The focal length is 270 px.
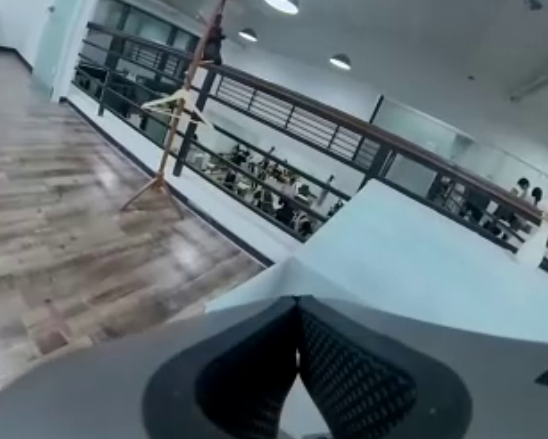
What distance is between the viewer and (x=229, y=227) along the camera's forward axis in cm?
172.5

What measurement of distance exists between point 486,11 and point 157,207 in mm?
4741

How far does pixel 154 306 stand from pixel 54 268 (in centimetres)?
44.9

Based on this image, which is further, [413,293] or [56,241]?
[56,241]

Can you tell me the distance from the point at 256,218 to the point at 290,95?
879 millimetres

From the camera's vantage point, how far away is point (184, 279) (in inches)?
51.63

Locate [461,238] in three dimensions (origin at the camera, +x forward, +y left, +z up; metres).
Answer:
(0.865, -0.672, -0.090)

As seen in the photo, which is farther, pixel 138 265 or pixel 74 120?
pixel 74 120

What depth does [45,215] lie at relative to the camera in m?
1.175

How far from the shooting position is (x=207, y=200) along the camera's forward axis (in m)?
1.896

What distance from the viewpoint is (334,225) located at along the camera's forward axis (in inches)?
21.79

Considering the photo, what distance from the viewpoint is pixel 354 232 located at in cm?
55.8

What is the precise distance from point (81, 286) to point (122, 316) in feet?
0.710

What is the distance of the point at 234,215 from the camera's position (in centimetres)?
186.6

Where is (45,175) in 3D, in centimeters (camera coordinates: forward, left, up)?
(140.1, 141.8, 21.1)

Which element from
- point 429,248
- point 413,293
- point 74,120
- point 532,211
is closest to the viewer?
point 413,293

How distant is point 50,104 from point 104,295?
2612 mm

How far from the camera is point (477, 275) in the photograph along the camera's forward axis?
58.5cm

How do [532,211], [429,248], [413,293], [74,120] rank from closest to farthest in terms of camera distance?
[413,293] < [429,248] < [532,211] < [74,120]

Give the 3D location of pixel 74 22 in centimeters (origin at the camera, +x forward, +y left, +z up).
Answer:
(204.6, 220.0, 198.0)

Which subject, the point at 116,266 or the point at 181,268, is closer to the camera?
the point at 116,266

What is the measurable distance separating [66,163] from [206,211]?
105.5cm

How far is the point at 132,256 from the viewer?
127.4 centimetres
